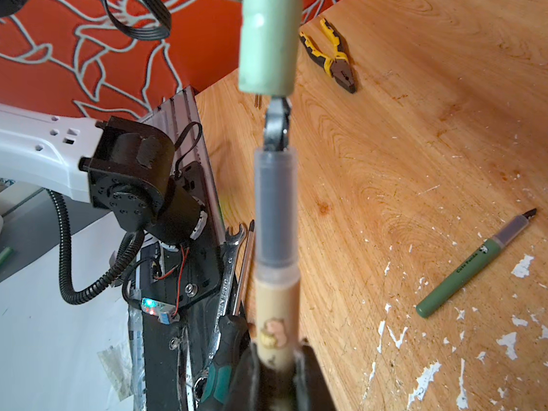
Prompt: Which is at a greater distance from the camera, the surface at <38, 56> or the surface at <210, 191>? Use a full sentence.
Response: Between the surface at <38, 56> and the surface at <210, 191>, the object deeper in the scene is the surface at <38, 56>.

Prompt: depth of the surface at <367, 200>
Answer in m. Use a full sentence.
Response: In this image, the depth of the surface at <367, 200> is roughly 0.335 m.

Prompt: Estimate depth: the surface at <179, 82>. Answer in m. Use a full sentence.
Response: The distance between the camera and the surface at <179, 82> comes out to 0.611 m.

